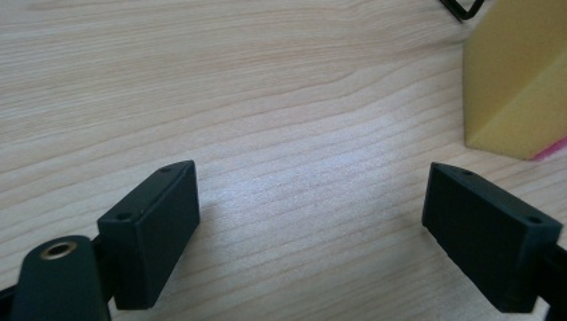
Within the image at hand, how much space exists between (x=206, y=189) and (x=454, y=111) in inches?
4.48

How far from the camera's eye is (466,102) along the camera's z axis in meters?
0.13

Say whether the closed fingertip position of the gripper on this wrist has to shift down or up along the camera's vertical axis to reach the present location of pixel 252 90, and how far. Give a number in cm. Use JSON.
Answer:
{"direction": "up", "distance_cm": 3.9}

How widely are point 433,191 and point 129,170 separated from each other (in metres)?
0.11

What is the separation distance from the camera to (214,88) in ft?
0.43

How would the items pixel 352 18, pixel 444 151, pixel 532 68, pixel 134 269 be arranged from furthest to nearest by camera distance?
pixel 352 18
pixel 444 151
pixel 532 68
pixel 134 269

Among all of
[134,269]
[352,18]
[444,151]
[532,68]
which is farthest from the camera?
[352,18]

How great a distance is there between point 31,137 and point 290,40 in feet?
0.40

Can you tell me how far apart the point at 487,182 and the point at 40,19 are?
211mm

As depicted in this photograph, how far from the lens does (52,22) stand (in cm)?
15.0

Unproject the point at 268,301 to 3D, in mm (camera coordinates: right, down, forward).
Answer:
(-4, 44, 90)

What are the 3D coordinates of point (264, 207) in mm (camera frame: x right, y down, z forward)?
(-7, 17, 105)

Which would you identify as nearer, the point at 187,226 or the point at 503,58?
the point at 187,226

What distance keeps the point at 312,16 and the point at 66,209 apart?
0.483 ft

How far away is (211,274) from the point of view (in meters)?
0.09

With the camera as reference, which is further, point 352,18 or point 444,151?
point 352,18

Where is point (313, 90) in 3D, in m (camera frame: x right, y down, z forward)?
(0.015, -0.032, 0.134)

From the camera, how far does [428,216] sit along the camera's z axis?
0.10m

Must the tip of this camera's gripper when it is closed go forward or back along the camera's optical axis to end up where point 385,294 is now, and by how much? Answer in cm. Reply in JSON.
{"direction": "back", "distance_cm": 2.0}

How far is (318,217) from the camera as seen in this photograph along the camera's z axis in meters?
0.10

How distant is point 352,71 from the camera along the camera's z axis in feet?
0.46

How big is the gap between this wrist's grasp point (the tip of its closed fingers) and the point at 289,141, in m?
0.02

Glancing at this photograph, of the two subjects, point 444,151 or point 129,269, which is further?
point 444,151

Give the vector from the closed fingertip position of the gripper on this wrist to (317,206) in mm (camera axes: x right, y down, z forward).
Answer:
(2, 10, -6)

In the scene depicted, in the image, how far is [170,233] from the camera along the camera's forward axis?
71mm

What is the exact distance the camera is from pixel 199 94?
0.428 feet

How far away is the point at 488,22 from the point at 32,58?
0.697ft
